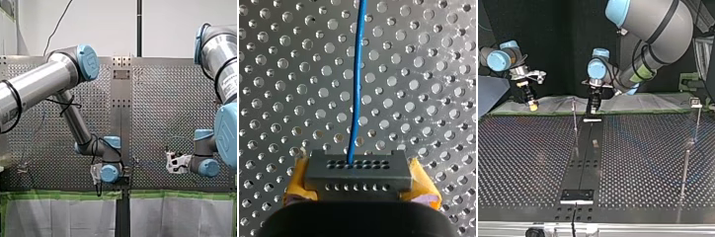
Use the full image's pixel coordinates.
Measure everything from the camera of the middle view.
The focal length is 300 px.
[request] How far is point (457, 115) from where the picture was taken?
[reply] about 27.2 centimetres
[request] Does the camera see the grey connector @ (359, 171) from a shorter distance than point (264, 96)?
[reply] yes
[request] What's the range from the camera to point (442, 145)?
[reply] about 27.5 centimetres
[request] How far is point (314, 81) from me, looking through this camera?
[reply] about 27.3 centimetres
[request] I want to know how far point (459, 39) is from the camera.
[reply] about 26.1 centimetres
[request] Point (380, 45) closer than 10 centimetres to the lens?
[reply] no
